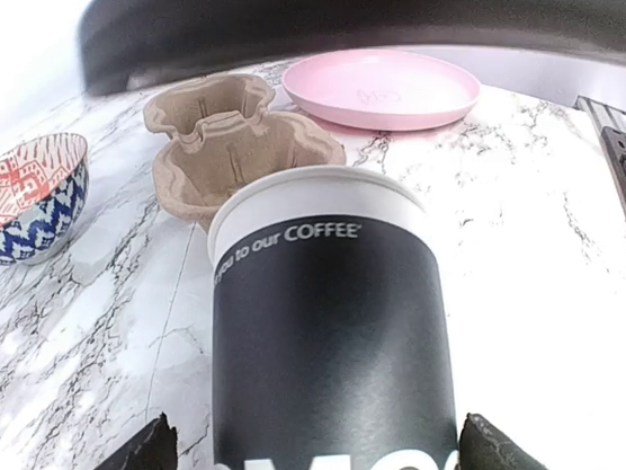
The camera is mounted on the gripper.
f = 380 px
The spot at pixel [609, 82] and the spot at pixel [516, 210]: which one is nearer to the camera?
the spot at pixel [516, 210]
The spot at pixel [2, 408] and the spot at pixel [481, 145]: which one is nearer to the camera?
the spot at pixel [2, 408]
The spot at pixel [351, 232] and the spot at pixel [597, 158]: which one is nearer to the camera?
the spot at pixel [351, 232]
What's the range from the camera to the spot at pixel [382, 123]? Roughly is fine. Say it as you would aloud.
thirty centimetres
